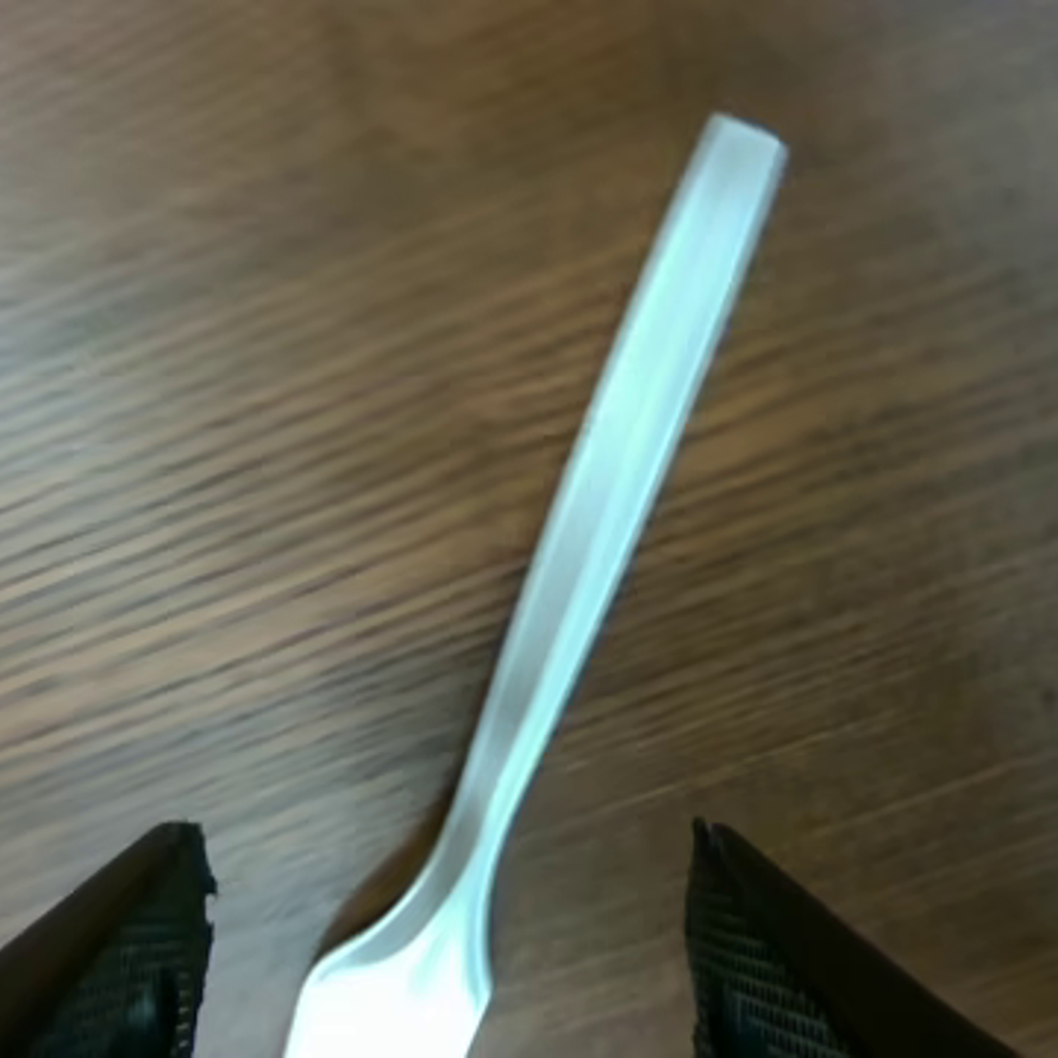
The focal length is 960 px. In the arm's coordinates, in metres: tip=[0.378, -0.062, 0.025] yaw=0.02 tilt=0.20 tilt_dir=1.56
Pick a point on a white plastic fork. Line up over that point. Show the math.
White plastic fork: at (395, 997)
Spot straight below the gripper: (442, 710)
Offset right in the image ~ -0.006 m
Offset up in the image ~ -0.042 m
Image right, in the arm's axes = (cos(yaw), sin(yaw)) = (cos(0.02), sin(0.02)) = (1.000, 0.020)
Image up, in the arm's axes = (-sin(yaw), cos(yaw)) = (-0.020, 1.000)
Move = offset right * image right + offset up * image up = -0.006 * (1.000, 0.020) + (-0.042) * (-0.020, 1.000) = (-0.005, -0.042) m
Goal = tip + move = (0.378, -0.062) + (-0.005, -0.042) = (0.373, -0.104) m
Length of the move = sqrt((-0.005)**2 + (-0.042)**2) = 0.042 m
Lined up already (within 0.02 m)? 0.042 >= 0.02, so no
